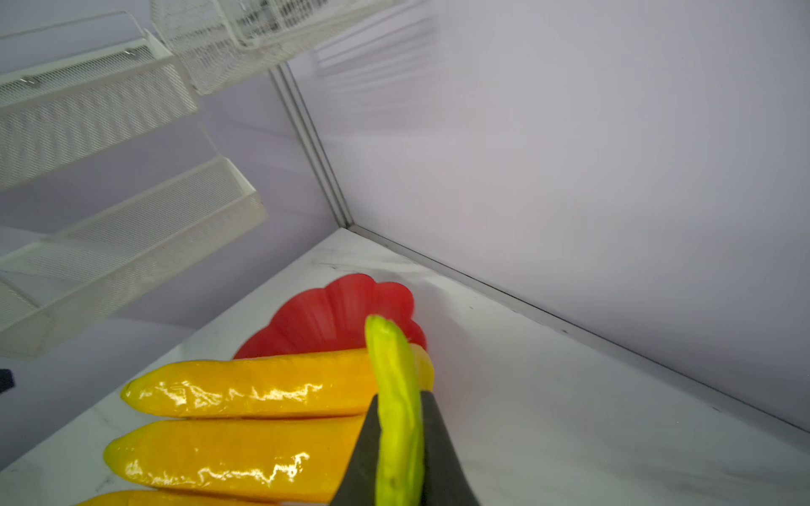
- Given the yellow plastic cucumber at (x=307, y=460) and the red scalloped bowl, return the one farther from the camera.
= red scalloped bowl
